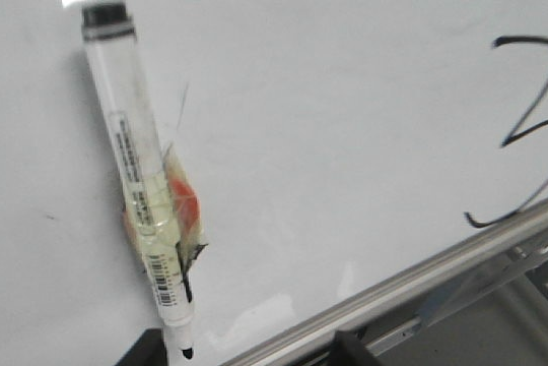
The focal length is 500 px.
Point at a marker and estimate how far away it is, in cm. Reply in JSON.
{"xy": [109, 27], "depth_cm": 14.8}
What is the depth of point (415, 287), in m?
0.278
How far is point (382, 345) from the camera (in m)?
0.652
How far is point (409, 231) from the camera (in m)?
0.263
